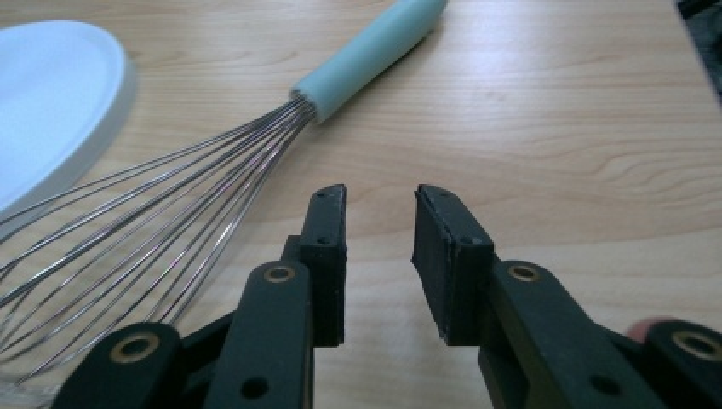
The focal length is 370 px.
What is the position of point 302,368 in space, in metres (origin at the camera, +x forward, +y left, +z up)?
(0.050, 0.008, -0.023)

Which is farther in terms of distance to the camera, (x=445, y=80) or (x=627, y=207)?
(x=445, y=80)

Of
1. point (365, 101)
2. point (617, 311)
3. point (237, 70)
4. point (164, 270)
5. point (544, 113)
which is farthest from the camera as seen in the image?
point (237, 70)

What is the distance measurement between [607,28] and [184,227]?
0.245 meters

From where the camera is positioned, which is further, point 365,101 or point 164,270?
point 365,101

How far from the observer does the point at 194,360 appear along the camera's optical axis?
65 millimetres

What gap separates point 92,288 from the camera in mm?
155

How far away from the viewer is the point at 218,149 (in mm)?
184

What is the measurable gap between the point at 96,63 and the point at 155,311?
183 mm

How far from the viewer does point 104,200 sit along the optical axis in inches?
7.21

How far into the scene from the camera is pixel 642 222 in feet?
0.457

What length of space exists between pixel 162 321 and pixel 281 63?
158mm

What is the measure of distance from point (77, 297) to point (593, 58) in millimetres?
269

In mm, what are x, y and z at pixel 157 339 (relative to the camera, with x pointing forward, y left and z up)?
(58, 32, -21)

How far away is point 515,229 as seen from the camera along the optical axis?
14.5cm

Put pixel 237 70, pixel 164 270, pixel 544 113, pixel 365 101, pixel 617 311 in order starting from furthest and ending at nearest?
pixel 237 70 → pixel 365 101 → pixel 544 113 → pixel 164 270 → pixel 617 311

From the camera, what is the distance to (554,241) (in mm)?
140

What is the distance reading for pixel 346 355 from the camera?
0.128 m

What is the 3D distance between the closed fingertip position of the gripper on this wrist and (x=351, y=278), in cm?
3.9

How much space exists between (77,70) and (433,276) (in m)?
0.267

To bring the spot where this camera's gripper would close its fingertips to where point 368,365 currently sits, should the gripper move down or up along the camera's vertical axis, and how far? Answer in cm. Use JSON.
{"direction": "down", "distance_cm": 4.8}

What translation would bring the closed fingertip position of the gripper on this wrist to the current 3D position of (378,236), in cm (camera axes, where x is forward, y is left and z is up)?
(3.9, 0.1, -0.6)

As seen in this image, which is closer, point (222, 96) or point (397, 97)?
point (397, 97)

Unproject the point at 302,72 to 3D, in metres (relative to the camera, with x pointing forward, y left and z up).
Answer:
(0.219, 0.034, 0.078)

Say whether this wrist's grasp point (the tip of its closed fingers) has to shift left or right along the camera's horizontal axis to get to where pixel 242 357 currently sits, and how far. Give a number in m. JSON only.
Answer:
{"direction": "left", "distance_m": 0.025}

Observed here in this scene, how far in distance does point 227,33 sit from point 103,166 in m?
0.123

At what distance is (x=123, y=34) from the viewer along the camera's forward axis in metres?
0.274
